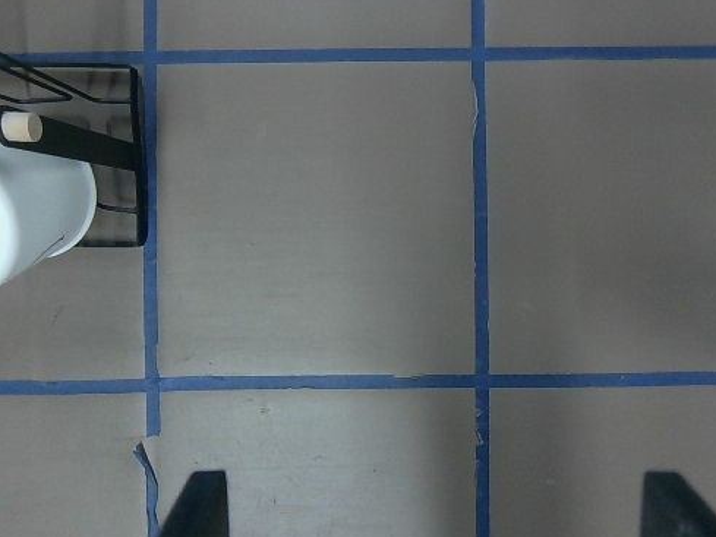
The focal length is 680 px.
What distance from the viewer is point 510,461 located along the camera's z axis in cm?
49.6

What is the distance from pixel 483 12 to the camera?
1.587ft

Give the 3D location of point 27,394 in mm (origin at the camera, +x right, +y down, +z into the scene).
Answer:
(-242, 92, 508)

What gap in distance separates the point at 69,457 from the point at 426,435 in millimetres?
262

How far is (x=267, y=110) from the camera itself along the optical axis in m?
0.493

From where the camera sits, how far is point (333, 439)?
50.0cm

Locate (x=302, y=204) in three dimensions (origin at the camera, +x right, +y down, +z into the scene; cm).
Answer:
(-4.1, -4.7, 49.4)

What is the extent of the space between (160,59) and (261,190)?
0.122m

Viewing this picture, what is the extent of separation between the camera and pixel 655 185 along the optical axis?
1.587 feet

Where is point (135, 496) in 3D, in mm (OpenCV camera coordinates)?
(-162, 167, 507)

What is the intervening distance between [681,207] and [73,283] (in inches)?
17.58

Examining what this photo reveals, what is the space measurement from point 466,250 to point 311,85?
166 millimetres

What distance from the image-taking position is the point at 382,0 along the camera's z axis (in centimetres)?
48.6

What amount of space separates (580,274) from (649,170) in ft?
0.297

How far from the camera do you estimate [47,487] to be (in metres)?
0.510

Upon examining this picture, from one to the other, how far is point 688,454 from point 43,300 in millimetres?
484

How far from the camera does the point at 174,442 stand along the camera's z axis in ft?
1.656

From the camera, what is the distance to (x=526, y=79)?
484 millimetres
